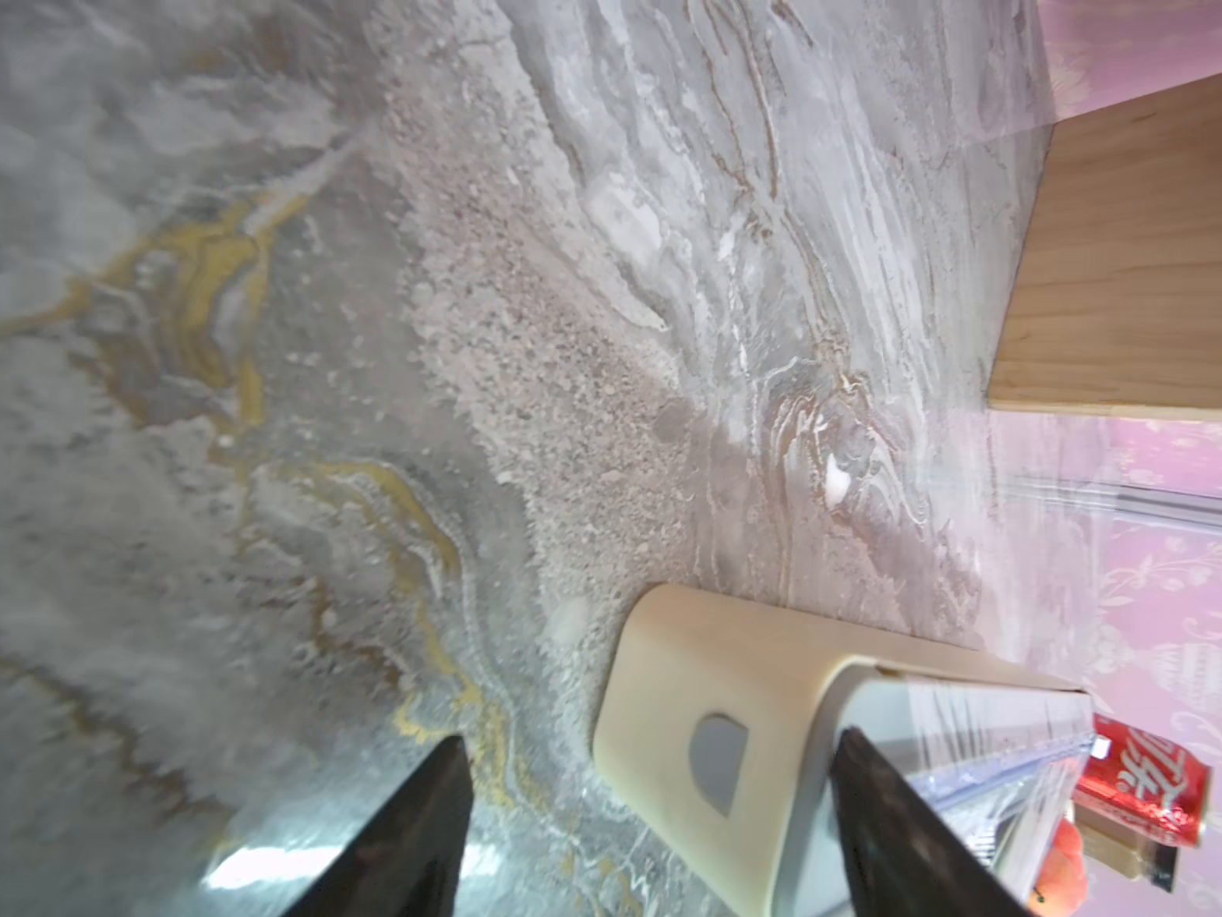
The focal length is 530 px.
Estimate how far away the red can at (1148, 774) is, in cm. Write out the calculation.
Actual size ≈ 6.3 cm
Edge pixels: (1129, 826), (1162, 738)
Apparent size = sqrt((1162 - 1129)^2 + (826 - 738)^2) = 94 px
Depth = focal length * actual size / apparent size = 530 * 6.3 / 94 = 35.5 cm
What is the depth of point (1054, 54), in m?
0.337
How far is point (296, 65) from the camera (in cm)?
8.3
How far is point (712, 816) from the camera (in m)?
0.103
